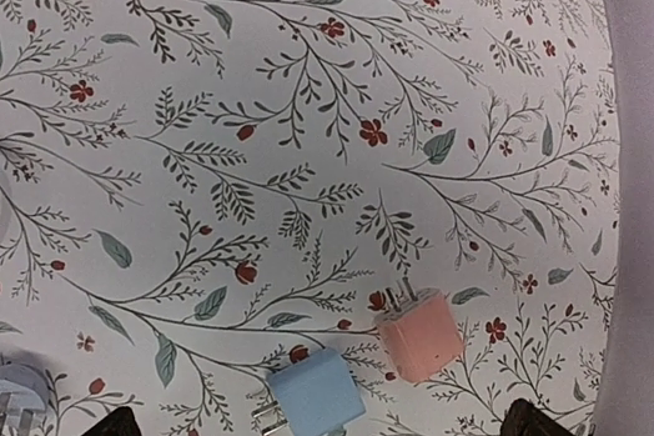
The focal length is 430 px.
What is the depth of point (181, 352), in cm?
21.9
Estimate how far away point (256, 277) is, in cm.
23.4
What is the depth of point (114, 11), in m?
0.22
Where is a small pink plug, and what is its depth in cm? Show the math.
Position in the image: (418, 330)
Edges: (383, 344), (450, 312)
Size in the image = sqrt((450 - 383)**2 + (344 - 312)**2) = 74 px
Physical size ~ 4.3 cm
Distance from the camera = focal length * physical size / size in the image = 430 * 4.3 / 74 = 25.0 cm
